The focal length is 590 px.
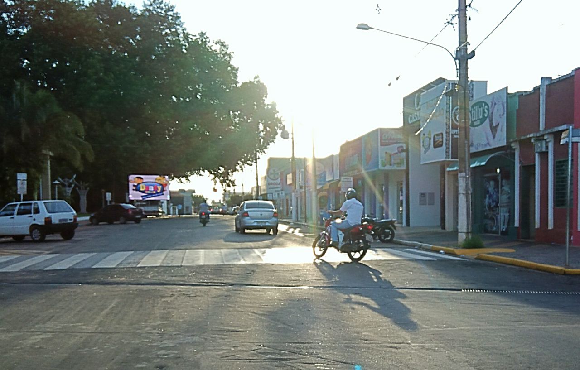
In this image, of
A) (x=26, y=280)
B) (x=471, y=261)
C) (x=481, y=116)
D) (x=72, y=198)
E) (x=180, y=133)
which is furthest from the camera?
(x=72, y=198)

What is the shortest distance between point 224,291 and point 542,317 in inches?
192

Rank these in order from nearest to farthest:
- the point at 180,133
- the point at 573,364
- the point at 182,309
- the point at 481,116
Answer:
the point at 573,364 → the point at 182,309 → the point at 481,116 → the point at 180,133

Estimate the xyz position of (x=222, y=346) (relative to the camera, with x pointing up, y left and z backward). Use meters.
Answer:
(-1.71, 0.71, -6.21)

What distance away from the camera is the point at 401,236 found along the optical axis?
22859 mm

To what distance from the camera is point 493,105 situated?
20.5 metres

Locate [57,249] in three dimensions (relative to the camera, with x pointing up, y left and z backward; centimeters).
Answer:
(-206, 744, -1870)

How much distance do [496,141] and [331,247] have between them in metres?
8.87

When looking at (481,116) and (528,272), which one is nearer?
(528,272)

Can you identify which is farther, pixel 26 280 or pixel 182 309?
pixel 26 280

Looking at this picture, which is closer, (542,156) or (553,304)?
(553,304)

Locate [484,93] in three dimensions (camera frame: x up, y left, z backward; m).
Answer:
(3.79, -8.08, -24.34)

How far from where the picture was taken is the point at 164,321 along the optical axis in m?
7.42

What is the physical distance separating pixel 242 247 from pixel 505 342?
1245 centimetres

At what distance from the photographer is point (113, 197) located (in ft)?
186

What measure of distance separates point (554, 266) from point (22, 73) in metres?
39.8

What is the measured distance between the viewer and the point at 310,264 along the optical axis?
43.9 ft

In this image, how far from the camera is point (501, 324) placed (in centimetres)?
724

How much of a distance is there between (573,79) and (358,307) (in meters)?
12.0

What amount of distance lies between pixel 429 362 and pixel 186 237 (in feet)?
59.9

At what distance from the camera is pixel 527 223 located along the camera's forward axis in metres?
19.4

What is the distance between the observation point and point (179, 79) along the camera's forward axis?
48.4 meters

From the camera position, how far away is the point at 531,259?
45.0 ft
